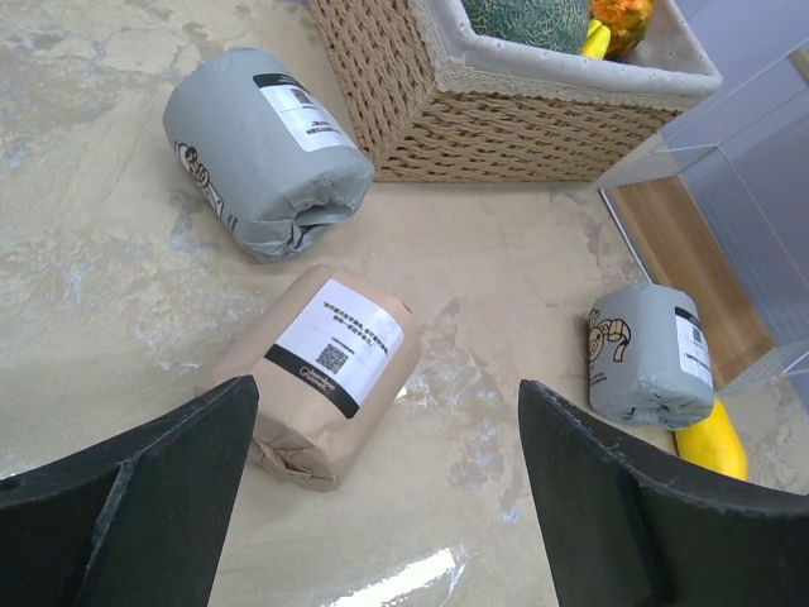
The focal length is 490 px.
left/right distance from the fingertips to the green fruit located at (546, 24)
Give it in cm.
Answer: Right by 11.7 centimeters.
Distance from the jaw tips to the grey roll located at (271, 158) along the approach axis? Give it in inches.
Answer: 8.3 inches.
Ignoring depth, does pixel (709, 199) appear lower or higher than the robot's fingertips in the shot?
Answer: Higher.
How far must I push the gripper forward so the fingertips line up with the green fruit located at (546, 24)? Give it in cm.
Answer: 34.2 centimeters.
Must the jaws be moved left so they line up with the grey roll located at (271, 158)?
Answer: Yes.
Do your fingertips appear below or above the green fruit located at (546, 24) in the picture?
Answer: Below.
